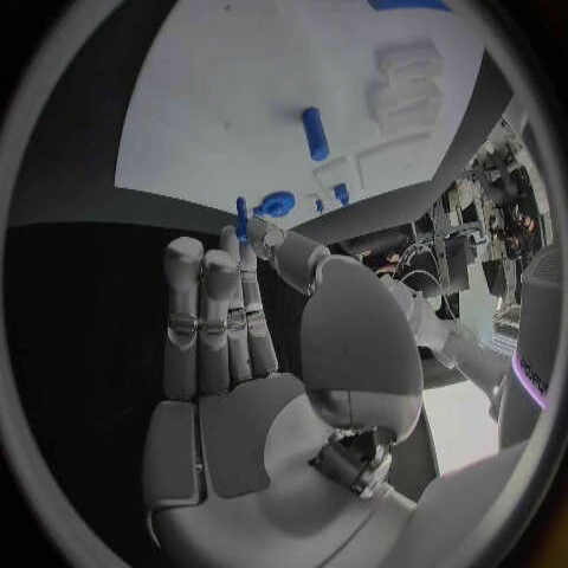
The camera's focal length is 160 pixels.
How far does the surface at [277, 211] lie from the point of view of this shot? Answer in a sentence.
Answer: It's roughly 10.7 inches from the lens.
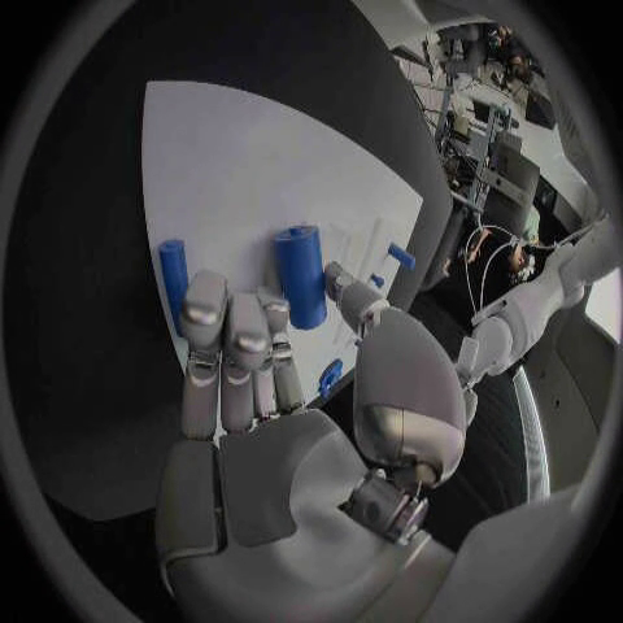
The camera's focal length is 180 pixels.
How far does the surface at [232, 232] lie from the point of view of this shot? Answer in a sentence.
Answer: It's roughly 4.0 inches from the lens.
